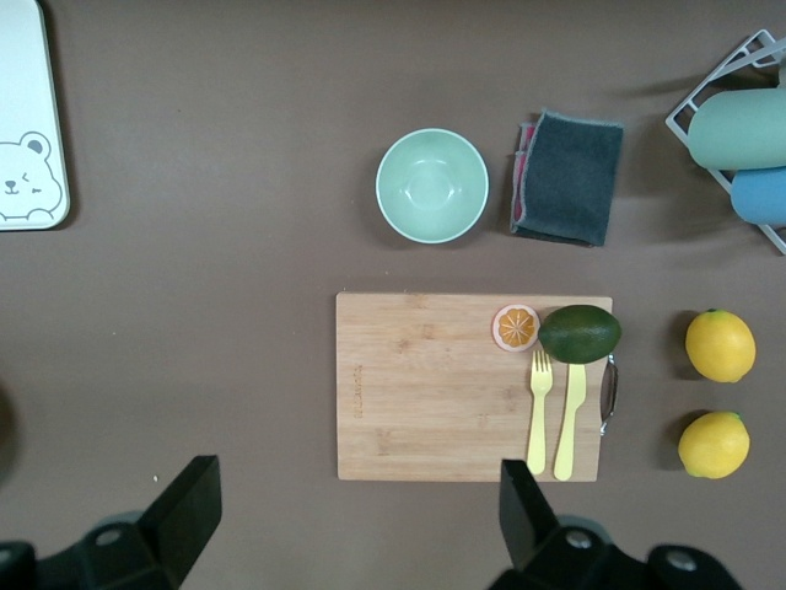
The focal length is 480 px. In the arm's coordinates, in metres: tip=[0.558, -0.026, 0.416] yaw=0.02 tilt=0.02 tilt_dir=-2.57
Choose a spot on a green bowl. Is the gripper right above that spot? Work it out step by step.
Green bowl: pixel (432, 175)
Where the gripper would land: (388, 304)
Error right in the image ≈ 0.052 m
Error up in the image ≈ 0.149 m
Image right, in the arm's axes = (cos(yaw), sin(yaw)) = (cos(0.02), sin(0.02)) = (1.000, 0.020)
Image up, in the arm's axes = (-sin(yaw), cos(yaw)) = (-0.020, 1.000)
Move = error right * image right + error up * image up = 0.052 * (1.000, 0.020) + 0.149 * (-0.020, 1.000) = (0.049, 0.150) m
Goal = tip + move = (0.558, -0.026) + (0.049, 0.150) = (0.607, 0.124) m
Length of the move = sqrt(0.049^2 + 0.150^2) = 0.158 m
Lined up (within 0.02 m)? 0.158 >= 0.02, so no
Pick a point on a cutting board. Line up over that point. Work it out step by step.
Cutting board: pixel (435, 402)
Where the gripper would land: (388, 304)
Error right in the image ≈ 0.055 m
Error up in the image ≈ -0.121 m
Image right, in the arm's axes = (cos(yaw), sin(yaw)) = (cos(0.02), sin(0.02)) = (1.000, 0.020)
Image up, in the arm's axes = (-sin(yaw), cos(yaw)) = (-0.020, 1.000)
Move = error right * image right + error up * image up = 0.055 * (1.000, 0.020) + (-0.121) * (-0.020, 1.000) = (0.057, -0.120) m
Goal = tip + move = (0.558, -0.026) + (0.057, -0.120) = (0.615, -0.146) m
Length of the move = sqrt(0.057^2 + (-0.120)^2) = 0.133 m
Lined up already (within 0.02 m)? 0.133 >= 0.02, so no
